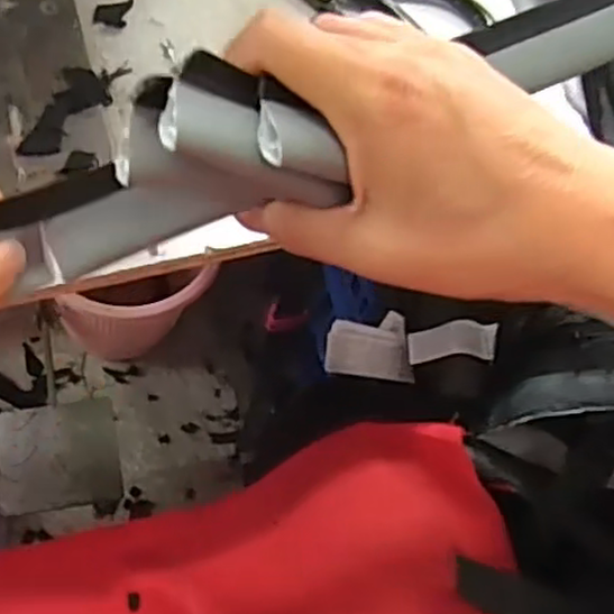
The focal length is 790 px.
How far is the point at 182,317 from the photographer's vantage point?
1.023 m

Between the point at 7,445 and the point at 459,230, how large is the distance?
2.177ft

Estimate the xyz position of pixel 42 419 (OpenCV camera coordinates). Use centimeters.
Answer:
(-28.4, 12.0, 82.1)

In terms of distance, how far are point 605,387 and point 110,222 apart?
0.345 m

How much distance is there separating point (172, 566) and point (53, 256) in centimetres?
33.2

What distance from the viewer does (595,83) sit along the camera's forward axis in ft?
1.716

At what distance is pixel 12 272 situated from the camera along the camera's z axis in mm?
253

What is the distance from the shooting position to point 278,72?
24.5cm

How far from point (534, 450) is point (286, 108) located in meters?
0.394

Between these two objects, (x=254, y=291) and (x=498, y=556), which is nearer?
(x=498, y=556)

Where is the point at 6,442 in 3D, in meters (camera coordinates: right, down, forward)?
(-0.313, 0.141, 0.791)

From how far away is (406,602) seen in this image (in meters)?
0.485

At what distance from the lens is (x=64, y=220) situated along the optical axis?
26.2cm

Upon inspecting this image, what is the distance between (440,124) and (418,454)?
0.333 m

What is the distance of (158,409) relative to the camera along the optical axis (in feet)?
3.398

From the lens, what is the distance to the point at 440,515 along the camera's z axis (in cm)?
52.4

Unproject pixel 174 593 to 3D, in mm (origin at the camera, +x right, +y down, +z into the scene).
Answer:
(-88, 183, 515)

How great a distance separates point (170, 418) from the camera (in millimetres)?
1033

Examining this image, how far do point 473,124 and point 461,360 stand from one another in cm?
38.0
